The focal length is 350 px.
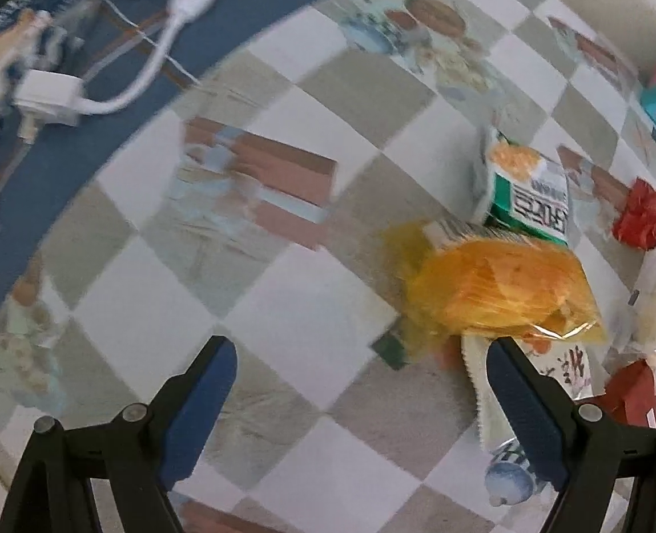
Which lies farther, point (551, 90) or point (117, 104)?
point (551, 90)

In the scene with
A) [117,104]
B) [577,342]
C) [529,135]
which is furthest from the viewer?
[529,135]

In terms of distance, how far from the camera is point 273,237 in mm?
173

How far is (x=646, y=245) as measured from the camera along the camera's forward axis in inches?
6.78

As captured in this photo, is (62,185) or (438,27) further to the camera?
(438,27)

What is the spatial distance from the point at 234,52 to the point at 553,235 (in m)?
0.222

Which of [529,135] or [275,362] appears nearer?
[275,362]

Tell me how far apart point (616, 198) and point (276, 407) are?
0.273m

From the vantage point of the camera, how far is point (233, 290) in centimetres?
16.7

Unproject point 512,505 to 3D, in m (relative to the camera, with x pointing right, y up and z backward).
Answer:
(0.107, -0.149, -0.154)

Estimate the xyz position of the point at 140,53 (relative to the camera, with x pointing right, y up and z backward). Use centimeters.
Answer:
(-13.6, 14.5, -18.7)

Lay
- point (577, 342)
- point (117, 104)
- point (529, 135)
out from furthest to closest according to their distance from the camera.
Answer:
point (529, 135) > point (117, 104) > point (577, 342)

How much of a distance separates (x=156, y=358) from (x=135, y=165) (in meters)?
0.107

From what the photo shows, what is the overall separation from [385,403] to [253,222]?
11.1 cm

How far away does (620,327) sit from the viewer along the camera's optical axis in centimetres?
17.9

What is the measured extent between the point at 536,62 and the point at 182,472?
33.0cm

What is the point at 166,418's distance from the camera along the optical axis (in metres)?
0.072

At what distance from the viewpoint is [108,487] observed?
0.142 metres

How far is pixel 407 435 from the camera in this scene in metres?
0.161

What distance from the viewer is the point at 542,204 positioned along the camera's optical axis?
16.0 centimetres

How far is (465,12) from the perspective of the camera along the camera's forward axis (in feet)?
0.708

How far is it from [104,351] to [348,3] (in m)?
0.278

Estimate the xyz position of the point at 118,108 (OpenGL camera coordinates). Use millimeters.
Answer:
(-136, 97, -178)
